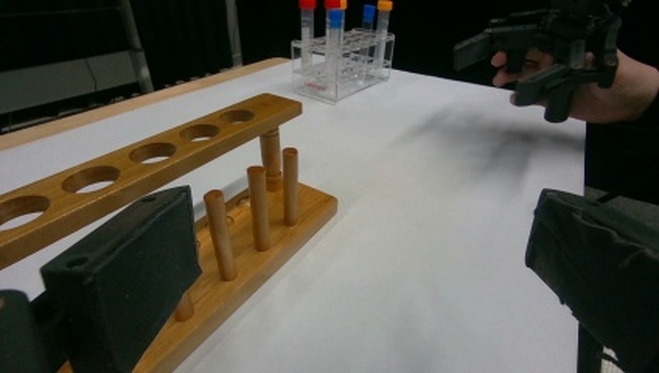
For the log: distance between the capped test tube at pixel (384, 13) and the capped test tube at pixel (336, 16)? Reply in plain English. Straight-line distance, the capped test tube at pixel (384, 13) to the capped test tube at pixel (336, 16): 11.3 cm.
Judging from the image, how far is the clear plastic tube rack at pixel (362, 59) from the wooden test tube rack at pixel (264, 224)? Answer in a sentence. The wooden test tube rack at pixel (264, 224) lies at a distance from the clear plastic tube rack at pixel (362, 59) of about 39.8 cm.
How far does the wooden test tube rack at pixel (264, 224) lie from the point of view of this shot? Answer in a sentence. In this image, the depth of the wooden test tube rack at pixel (264, 224) is roughly 20.3 cm.
